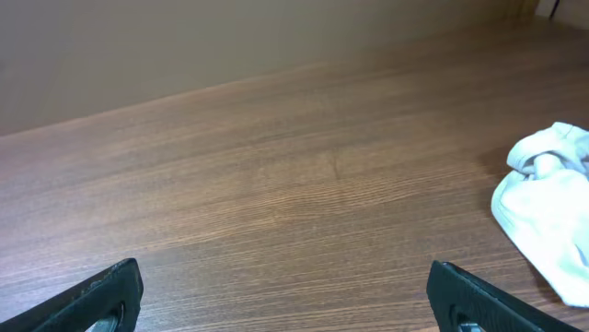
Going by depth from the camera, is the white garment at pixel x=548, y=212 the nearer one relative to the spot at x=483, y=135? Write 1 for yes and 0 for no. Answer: 1
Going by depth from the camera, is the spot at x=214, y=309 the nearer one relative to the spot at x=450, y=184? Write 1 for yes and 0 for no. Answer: 1
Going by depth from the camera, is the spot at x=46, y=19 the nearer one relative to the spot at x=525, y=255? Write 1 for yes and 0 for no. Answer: 0
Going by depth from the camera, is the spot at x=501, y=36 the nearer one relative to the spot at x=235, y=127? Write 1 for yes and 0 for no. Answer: 0
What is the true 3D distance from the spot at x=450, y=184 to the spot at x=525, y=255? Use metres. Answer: 0.090 m
